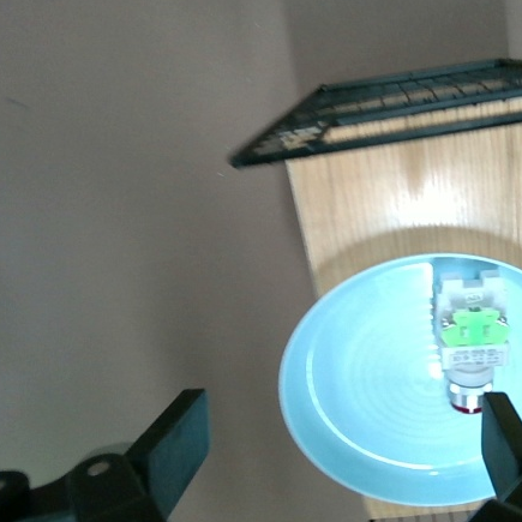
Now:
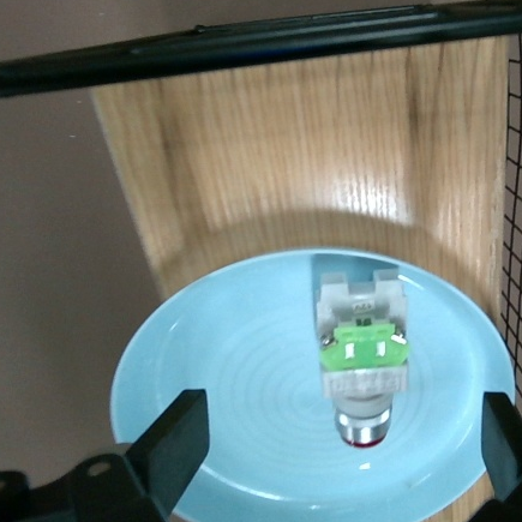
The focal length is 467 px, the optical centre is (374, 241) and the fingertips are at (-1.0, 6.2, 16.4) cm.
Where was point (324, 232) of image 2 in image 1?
[441, 241]
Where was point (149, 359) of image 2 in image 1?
[305, 345]
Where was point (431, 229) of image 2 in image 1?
out of view
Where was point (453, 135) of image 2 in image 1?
out of view
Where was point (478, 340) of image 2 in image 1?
out of view
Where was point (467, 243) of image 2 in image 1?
out of view
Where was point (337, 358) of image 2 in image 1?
[455, 337]
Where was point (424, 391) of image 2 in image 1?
[518, 368]
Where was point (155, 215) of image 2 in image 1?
[318, 230]
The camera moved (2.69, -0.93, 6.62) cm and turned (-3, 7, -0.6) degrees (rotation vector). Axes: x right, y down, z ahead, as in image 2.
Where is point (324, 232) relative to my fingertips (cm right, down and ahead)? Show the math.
Same point in image 1: (441, 241)
Lens distortion: small
With the camera's turn undone = (441, 241) rotated by (3, -7, 0.6) degrees = (384, 217)
Disparity in x = 384 - 324 = 60 px
Pixels from centre = 384 - 374 = 10 px
Depth = (focal length · move right - pixels from centre · move ahead) / disparity = (467 · 2.69 - 10 · 6.62) / 60 = (1256.23 - 66.2) / 60 = 1190.03 / 60 = 19.8 cm
Right of the camera = (x - centre x) · depth / focal length = (324 - 374) · 19.8 / 467 = -2.1 cm
Down from the camera = (y - centre y) · depth / focal length = (232 - 241) · 19.8 / 467 = -0.4 cm
From the fingertips = (right, down, depth) - fingertips = (-2.1, -0.4, 19.8) - (-1.0, 6.2, 16.4) = (-1.1, -6.6, 3.4) cm
Is that point where the fingertips would close? no
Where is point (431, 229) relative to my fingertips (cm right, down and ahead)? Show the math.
Same point in image 1: out of view, so can't triangulate
Estimated depth ≈ 20.3 cm
Right of the camera = (x - centre x) · depth / focal length = (431 - 374) · 20.3 / 467 = 2.5 cm
Down from the camera = (y - centre y) · depth / focal length = (229 - 241) · 20.3 / 467 = -0.5 cm
From the fingertips = (right, down, depth) - fingertips = (2.5, -0.5, 20.3) - (-1.0, 6.2, 16.4) = (3.5, -6.7, 3.9) cm
Is that point where the fingertips would close? no
